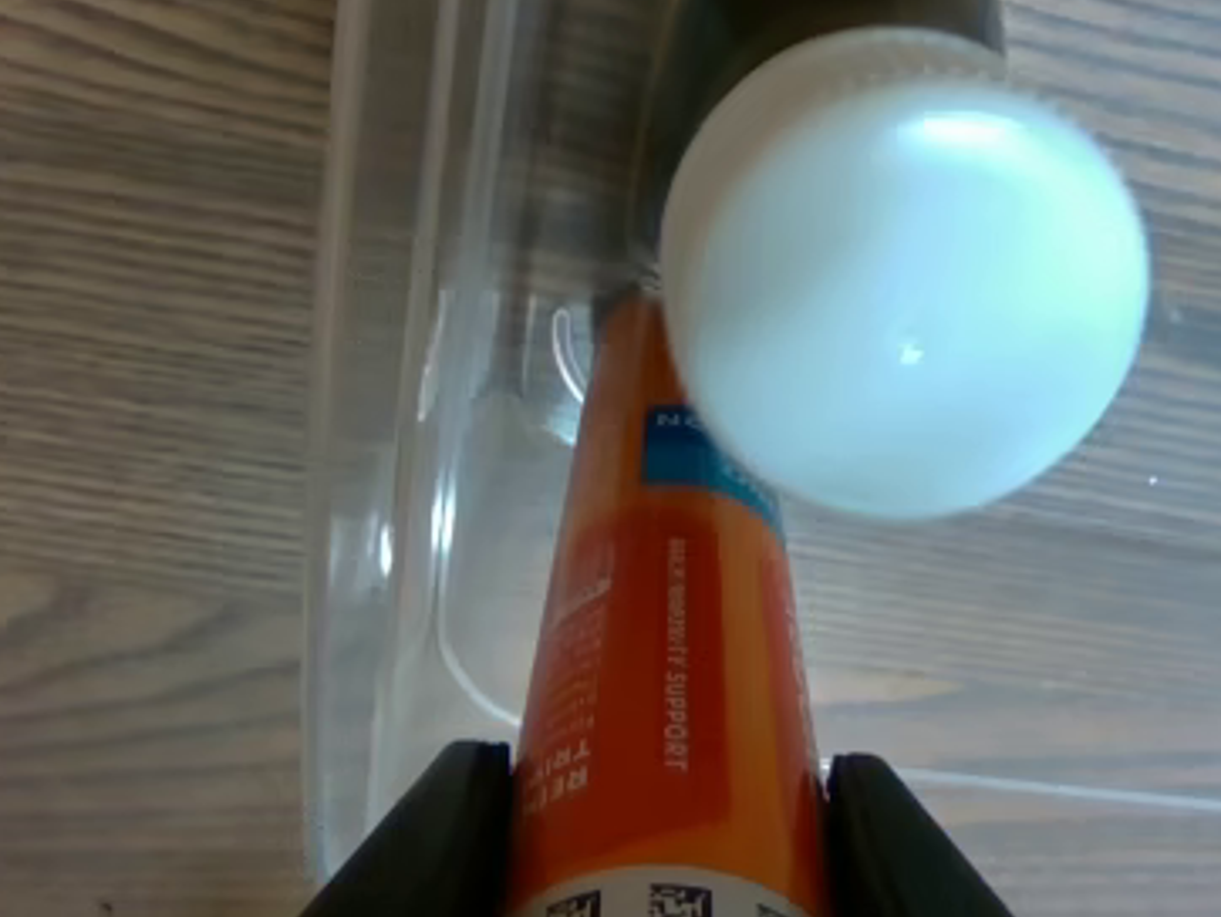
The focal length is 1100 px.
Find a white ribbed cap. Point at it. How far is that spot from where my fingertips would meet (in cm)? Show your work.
Where the fingertips would meet: pixel (646, 802), depth ≈ 9.5 cm
White ribbed cap: pixel (905, 254), depth ≈ 6.1 cm
Forward = object depth − fingertip depth = 6.1 − 9.5 = -3.4 cm
Right of the fingertips ≈ 1.5 cm
Down from the fingertips ≈ -4.3 cm
Straight-line distance = √(forward² + right² + down²) = √((-3.4)² + 1.5² + (-4.3)²) = 5.7 cm
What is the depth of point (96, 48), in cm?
16.5
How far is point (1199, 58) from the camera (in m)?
0.17
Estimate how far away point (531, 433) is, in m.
0.20
